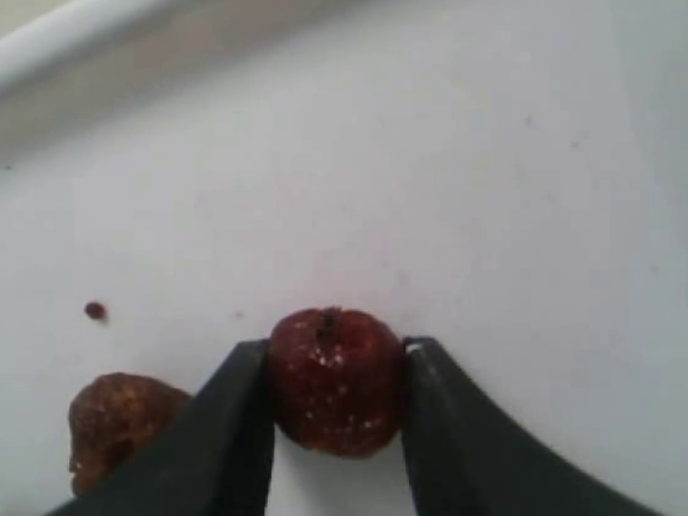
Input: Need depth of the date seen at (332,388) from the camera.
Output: 4.1 inches from the camera.
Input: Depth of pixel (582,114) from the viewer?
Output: It's about 4.0 inches away.
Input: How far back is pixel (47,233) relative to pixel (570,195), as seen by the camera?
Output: Looks like 0.8 inches.
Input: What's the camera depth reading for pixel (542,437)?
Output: Pixel (542,437) sits about 5.0 inches away.
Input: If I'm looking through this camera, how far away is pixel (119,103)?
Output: The depth is 4.5 inches.
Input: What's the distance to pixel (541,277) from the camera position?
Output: Close to 4.5 inches.
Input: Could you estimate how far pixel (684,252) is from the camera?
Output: It's 4.3 inches away.
